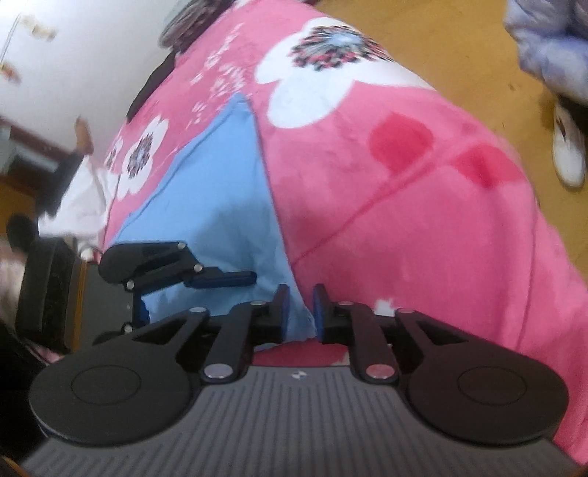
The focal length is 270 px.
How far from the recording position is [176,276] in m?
0.205

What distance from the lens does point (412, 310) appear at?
0.089 meters

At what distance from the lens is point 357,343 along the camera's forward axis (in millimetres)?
69

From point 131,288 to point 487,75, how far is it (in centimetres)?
98.5

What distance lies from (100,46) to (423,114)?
1.947 m

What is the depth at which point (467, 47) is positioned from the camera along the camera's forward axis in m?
0.666

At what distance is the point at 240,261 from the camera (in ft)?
0.754

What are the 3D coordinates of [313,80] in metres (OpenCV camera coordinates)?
(0.014, -0.150, 0.248)

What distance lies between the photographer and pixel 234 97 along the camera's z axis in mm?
313

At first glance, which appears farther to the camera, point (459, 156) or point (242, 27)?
point (242, 27)

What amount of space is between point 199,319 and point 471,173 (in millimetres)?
156

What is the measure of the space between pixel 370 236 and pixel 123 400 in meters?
0.149

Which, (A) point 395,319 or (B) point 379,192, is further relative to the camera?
(B) point 379,192

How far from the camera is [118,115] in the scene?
5.075ft

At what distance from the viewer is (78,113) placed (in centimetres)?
138.2

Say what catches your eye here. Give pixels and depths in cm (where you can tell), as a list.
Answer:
- blue cloth (220, 205): 27.3 cm
- white shoe (569, 154)

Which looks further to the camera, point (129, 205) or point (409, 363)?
point (129, 205)

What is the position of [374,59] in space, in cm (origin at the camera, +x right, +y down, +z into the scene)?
(7.2, -16.4, 22.1)
